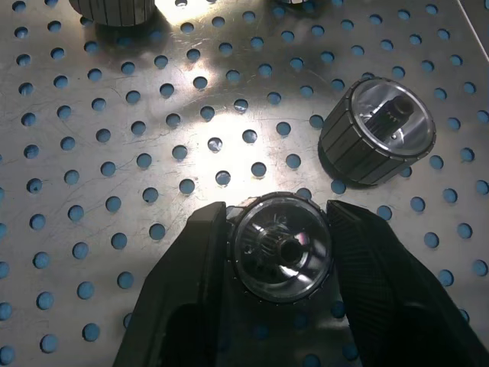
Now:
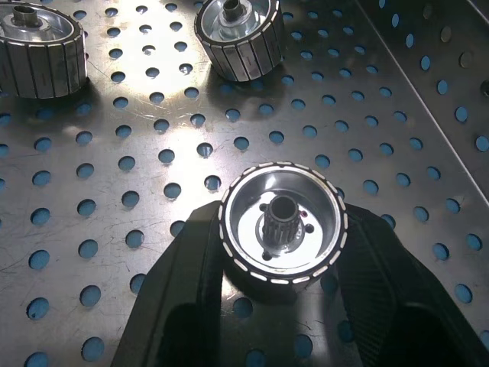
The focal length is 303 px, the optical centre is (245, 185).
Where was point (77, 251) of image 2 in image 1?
[171, 153]
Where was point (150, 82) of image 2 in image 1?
[211, 6]
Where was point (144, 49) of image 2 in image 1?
out of view
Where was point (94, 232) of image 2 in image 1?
[181, 138]
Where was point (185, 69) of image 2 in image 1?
out of view
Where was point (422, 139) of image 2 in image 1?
[462, 56]
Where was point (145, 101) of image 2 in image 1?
[208, 25]
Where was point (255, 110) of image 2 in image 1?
[307, 32]
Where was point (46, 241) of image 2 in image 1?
[146, 146]
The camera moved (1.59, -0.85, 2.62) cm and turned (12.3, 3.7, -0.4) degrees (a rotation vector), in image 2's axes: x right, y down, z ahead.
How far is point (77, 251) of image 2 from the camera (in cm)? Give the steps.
Match in image 1: (171, 153)
Lens distortion: small
Corrected for the turn = (171, 153) rotated by (-12.3, -3.7, 0.4) degrees = (150, 218)
Parallax in x = 150 - 77 = 73 px
Pixels from centre = 150 - 245 = -95 px
Depth = (focal length * move right - pixels from centre * move ahead) / parallax = (303 * 1.59 - (-95) * 2.62) / 73 = (481.77 - (-248.9)) / 73 = 730.67 / 73 = 10.0 cm
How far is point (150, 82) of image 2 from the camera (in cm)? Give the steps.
Match in image 1: (211, 6)
Lens distortion: small
Corrected for the turn = (211, 6) rotated by (-12.3, -3.7, 0.4) degrees = (196, 84)
Parallax in x = 196 - 150 = 46 px
Pixels from centre = 196 - 245 = -49 px
Depth = (focal length * move right - pixels from centre * move ahead) / parallax = (303 * 1.59 - (-49) * 2.62) / 46 = (481.77 - (-128.38)) / 46 = 610.15 / 46 = 13.3 cm
